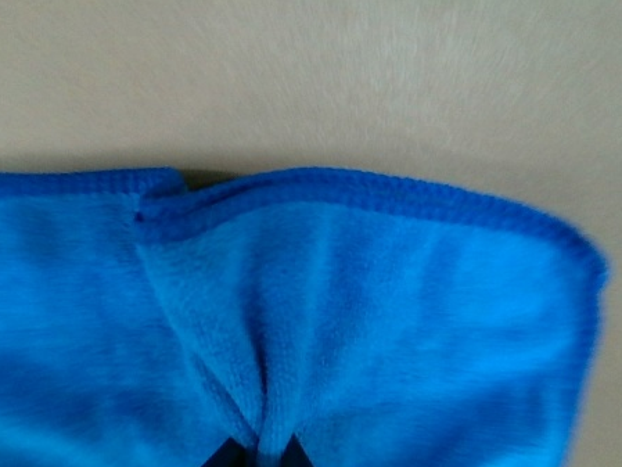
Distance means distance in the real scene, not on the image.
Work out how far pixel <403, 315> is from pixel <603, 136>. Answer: 0.081 m.
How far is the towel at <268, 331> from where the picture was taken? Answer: 0.148 m.
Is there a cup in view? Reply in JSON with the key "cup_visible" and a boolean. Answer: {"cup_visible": false}
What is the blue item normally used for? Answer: It is normally used for wiping, cleaning or drying things.
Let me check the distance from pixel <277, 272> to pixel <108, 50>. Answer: 0.080 m.
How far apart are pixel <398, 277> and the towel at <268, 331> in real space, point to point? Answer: 0.042 m.
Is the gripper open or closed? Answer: The gripper looks nearly closed, with its tips pinching the fabric.
